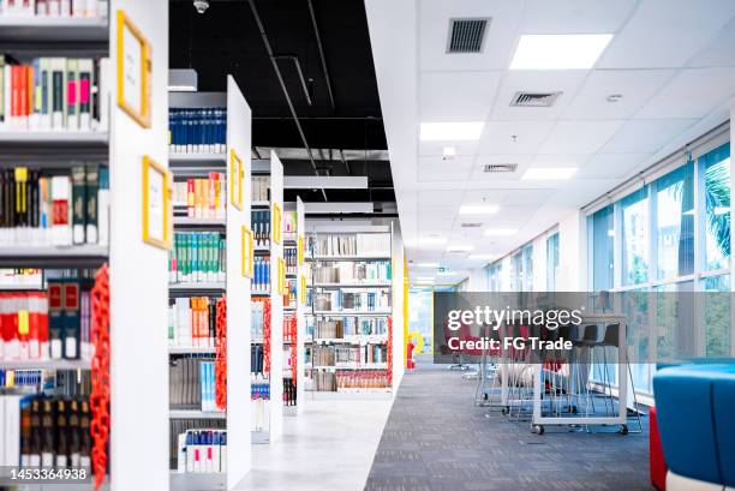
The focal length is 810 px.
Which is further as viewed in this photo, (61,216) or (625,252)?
(625,252)

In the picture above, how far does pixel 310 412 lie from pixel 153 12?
7.19 m

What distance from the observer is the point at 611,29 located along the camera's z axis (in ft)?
17.2

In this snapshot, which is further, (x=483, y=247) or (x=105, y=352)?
(x=483, y=247)

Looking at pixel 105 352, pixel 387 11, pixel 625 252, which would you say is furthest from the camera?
pixel 625 252

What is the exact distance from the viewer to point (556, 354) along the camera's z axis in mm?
9367

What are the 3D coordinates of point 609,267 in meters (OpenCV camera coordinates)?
(3.67, 0.33, 12.24)

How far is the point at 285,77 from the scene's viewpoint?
8641 millimetres

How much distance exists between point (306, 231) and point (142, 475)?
8615mm

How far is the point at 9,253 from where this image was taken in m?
2.95

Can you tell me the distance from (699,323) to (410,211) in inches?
221

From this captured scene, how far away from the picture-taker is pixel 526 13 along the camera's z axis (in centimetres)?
502

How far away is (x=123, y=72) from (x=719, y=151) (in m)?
6.75

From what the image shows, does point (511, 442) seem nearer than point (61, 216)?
No

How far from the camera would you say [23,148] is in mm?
3225

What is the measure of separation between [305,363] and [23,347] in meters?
8.73

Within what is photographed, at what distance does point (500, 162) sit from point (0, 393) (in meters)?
7.19

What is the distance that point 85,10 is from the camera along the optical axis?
3.02 metres

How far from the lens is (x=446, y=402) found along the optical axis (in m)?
11.3

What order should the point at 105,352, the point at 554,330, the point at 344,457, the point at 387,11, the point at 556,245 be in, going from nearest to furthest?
the point at 105,352 < the point at 387,11 < the point at 344,457 < the point at 554,330 < the point at 556,245

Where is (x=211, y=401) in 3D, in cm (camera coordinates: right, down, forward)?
(-99, 99, 514)

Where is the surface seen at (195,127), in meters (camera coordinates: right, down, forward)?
(-1.12, -0.76, 5.25)

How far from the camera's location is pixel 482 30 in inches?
209
